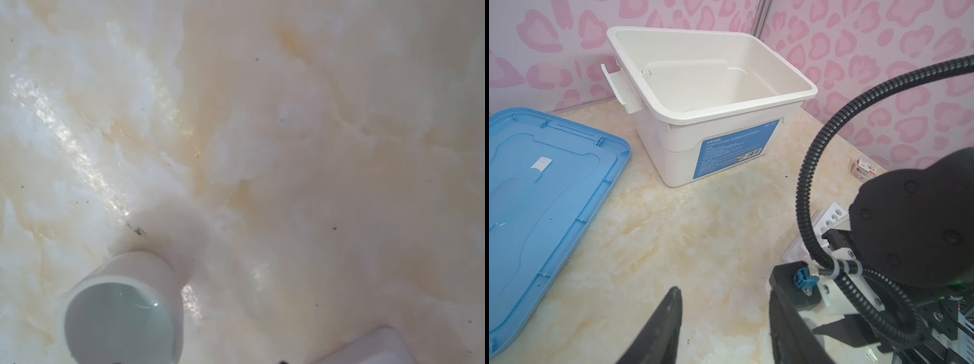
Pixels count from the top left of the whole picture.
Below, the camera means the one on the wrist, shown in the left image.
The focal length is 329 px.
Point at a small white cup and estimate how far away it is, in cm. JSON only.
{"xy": [123, 324], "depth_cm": 13.4}
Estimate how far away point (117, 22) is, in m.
0.125
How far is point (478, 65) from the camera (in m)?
0.118
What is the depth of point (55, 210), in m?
0.147
